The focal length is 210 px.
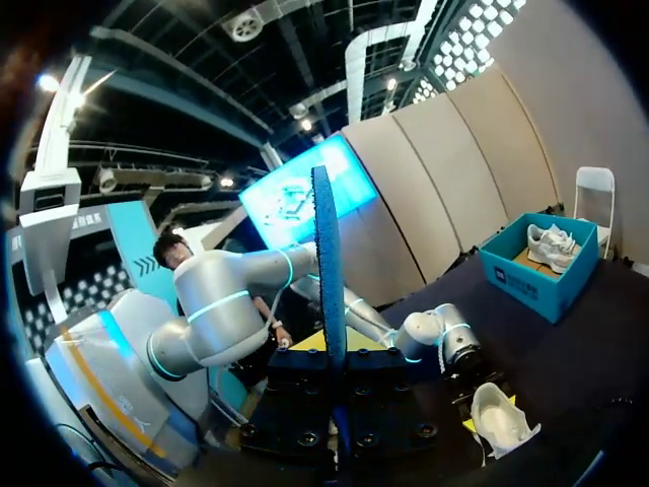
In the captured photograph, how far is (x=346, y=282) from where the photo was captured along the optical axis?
218.0 centimetres

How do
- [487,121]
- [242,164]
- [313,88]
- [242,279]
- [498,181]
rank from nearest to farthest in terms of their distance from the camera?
1. [242,279]
2. [487,121]
3. [498,181]
4. [313,88]
5. [242,164]

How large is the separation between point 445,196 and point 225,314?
2.302 m

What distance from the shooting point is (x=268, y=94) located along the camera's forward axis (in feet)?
12.042

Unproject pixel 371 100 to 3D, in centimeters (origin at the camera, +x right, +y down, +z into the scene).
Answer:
(93.2, -426.6, 501.7)

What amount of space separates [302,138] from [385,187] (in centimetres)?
496.4

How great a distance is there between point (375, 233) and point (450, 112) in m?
1.680

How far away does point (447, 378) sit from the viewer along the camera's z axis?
0.396 m

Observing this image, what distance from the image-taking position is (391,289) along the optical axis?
82.95 inches

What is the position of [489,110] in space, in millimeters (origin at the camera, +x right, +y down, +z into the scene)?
(1646, -1529, 1525)

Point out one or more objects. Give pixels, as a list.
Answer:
- insole (328, 284)

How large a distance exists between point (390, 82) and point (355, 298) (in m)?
5.977

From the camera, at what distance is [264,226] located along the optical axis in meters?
1.769

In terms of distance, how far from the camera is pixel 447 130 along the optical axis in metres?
1.857

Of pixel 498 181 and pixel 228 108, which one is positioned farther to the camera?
pixel 228 108

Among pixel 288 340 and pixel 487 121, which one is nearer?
pixel 288 340

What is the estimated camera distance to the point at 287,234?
1.794 metres

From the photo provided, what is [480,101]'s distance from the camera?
1.535 metres
